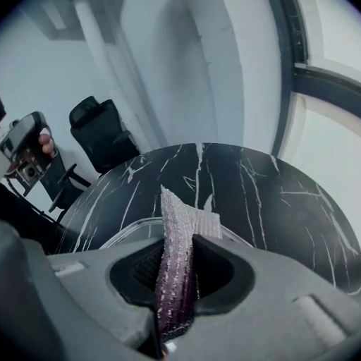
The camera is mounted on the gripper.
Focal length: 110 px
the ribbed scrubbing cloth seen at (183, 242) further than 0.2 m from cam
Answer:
No
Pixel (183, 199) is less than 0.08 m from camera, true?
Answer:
No
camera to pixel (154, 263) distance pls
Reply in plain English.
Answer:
The depth is 0.069 m.
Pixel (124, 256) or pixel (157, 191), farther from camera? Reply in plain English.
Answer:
Pixel (157, 191).
